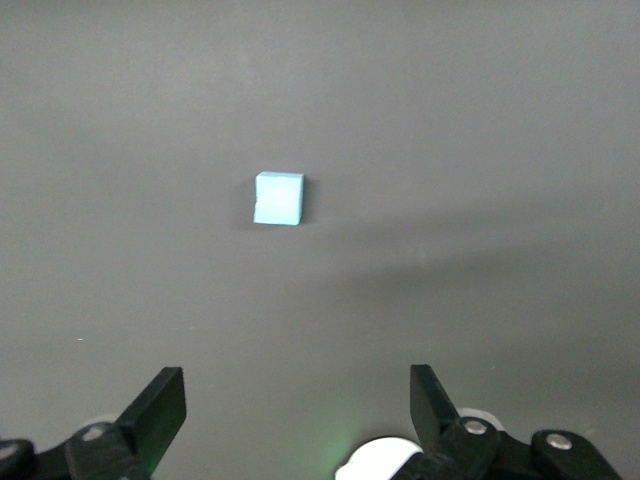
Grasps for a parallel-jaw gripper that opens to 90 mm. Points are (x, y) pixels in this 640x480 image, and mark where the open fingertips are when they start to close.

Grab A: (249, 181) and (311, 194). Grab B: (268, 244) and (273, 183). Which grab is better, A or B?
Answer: A

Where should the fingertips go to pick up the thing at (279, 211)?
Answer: [[251, 195], [308, 199]]

